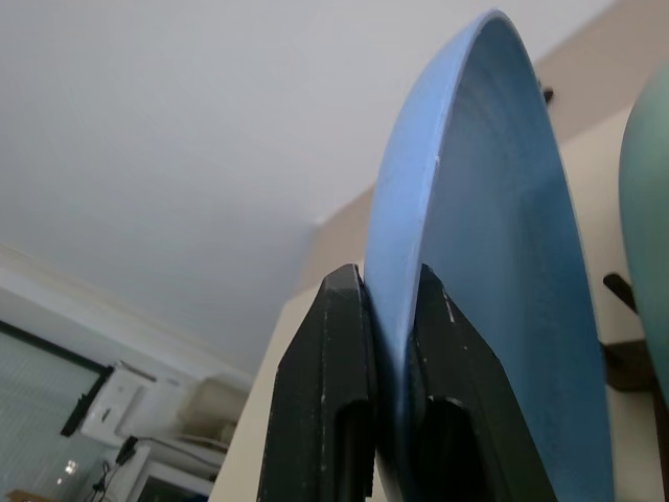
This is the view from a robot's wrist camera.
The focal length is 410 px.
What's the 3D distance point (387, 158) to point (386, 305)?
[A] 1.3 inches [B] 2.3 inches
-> A
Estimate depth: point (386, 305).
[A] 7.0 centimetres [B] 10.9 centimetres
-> A
